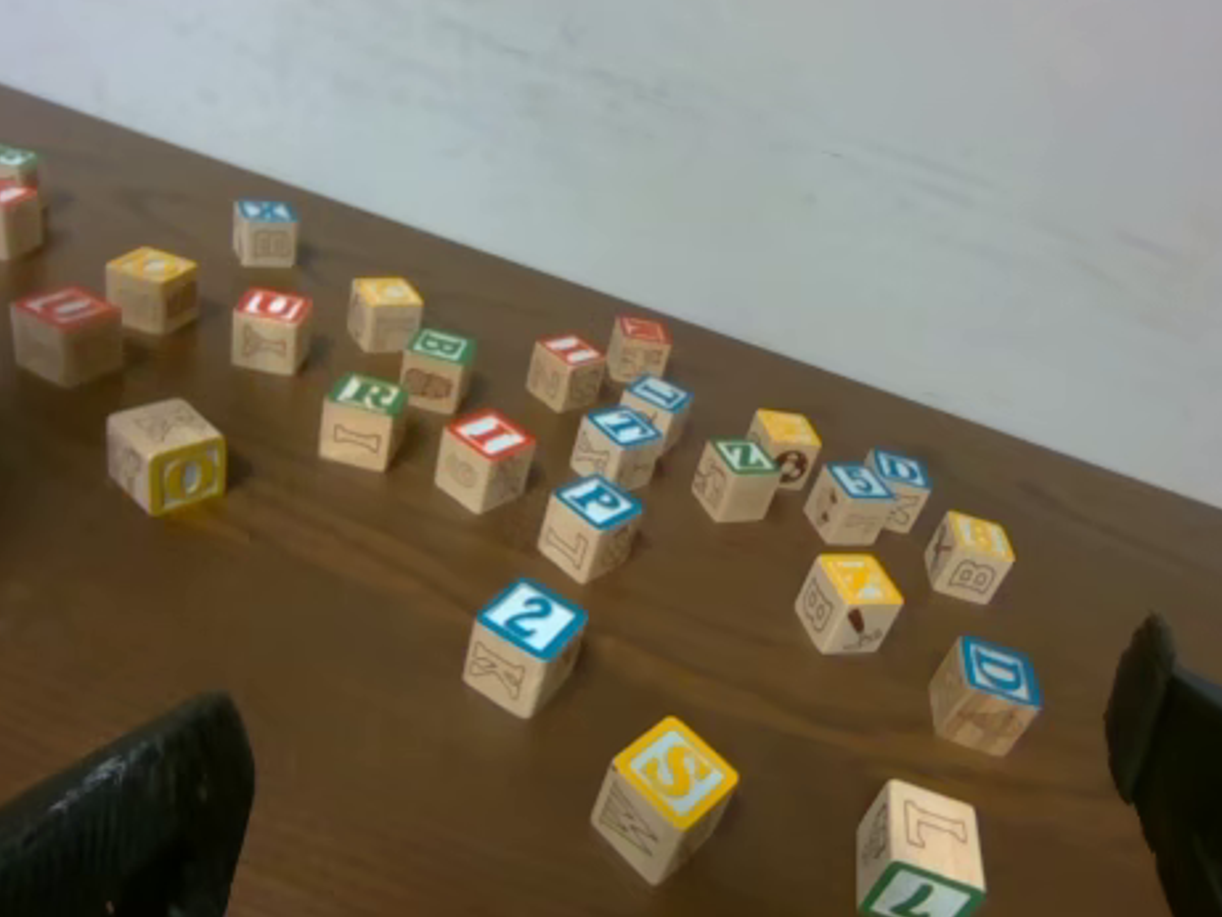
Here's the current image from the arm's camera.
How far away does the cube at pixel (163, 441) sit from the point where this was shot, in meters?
0.317 m
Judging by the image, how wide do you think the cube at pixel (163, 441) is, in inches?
1.7 in
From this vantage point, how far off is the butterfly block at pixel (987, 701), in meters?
0.332 m
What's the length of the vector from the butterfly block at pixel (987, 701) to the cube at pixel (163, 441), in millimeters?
327 mm
